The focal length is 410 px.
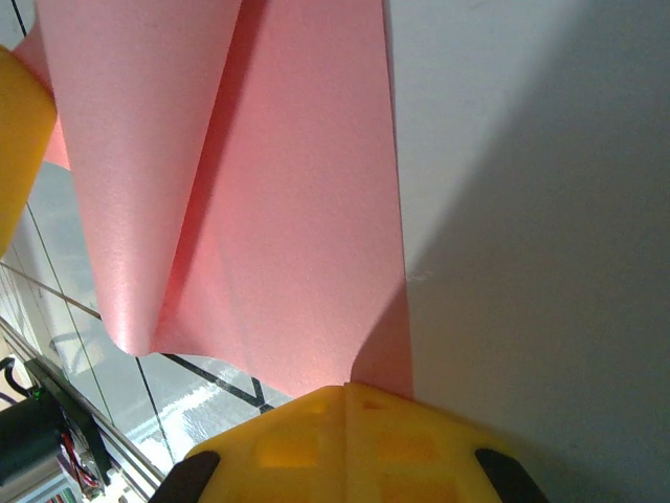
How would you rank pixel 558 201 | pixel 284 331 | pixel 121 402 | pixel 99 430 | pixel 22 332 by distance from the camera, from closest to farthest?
pixel 558 201
pixel 284 331
pixel 121 402
pixel 99 430
pixel 22 332

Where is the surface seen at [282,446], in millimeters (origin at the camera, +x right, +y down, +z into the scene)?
(-9, 33, 70)

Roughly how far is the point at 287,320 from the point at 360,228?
3.6cm

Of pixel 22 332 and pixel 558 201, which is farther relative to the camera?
pixel 22 332

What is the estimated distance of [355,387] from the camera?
8.7cm

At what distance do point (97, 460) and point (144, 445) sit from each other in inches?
5.50

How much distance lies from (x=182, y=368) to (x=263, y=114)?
0.380 ft

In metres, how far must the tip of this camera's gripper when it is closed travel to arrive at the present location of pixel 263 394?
0.038

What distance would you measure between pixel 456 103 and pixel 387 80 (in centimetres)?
1.2

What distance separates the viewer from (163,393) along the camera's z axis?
0.615ft

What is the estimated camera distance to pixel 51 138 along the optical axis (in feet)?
0.313

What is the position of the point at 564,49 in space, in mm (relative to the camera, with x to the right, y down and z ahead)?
(26, -23, 46)

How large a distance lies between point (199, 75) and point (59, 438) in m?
0.443

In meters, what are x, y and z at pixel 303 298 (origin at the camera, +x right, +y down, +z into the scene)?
(-0.007, 0.009, 0.093)

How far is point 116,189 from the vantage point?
0.086m

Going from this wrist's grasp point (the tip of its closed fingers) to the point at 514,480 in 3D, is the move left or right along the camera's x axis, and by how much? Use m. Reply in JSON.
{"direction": "right", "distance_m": 0.022}

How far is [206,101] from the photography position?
77mm

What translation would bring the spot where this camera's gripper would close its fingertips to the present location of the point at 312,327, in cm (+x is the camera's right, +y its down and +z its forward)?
(-0.7, -1.8, 0.2)

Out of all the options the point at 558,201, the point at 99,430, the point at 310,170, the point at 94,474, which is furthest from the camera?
the point at 94,474

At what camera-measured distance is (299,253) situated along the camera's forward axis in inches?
3.48

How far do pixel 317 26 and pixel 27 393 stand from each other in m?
0.531

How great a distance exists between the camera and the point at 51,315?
30.8 centimetres

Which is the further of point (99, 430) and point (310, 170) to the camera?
point (99, 430)

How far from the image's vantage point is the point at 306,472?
60 mm

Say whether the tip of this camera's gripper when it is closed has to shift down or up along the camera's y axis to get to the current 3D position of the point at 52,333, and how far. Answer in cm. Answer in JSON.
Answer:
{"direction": "down", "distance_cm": 2.8}

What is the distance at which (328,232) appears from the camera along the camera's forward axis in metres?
0.081

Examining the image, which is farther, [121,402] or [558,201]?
[121,402]
